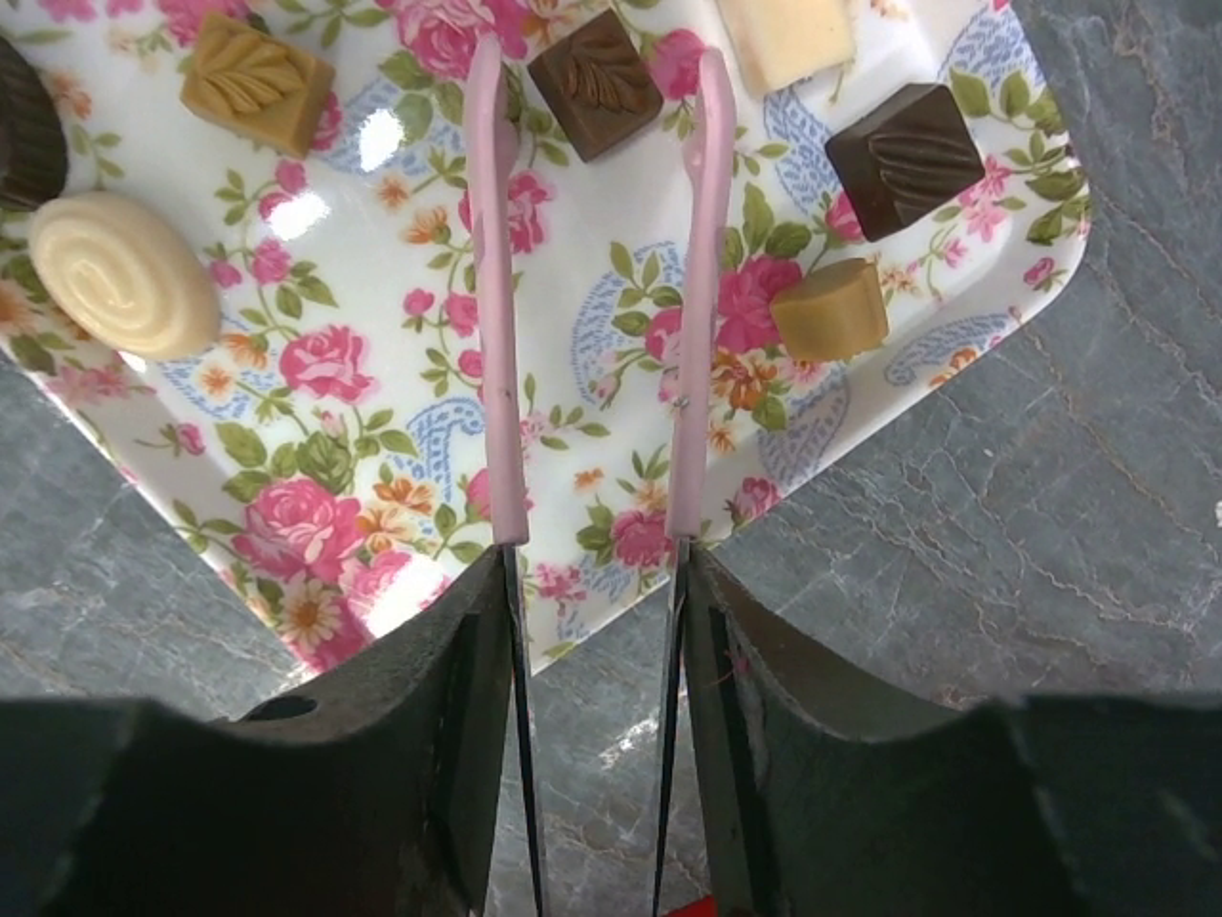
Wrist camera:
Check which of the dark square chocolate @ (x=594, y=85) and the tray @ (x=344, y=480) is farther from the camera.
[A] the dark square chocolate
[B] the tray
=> B
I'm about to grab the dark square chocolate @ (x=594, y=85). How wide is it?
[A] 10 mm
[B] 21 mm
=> B
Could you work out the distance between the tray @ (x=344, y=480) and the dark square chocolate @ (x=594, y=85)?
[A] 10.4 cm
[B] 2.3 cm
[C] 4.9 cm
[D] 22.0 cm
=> A
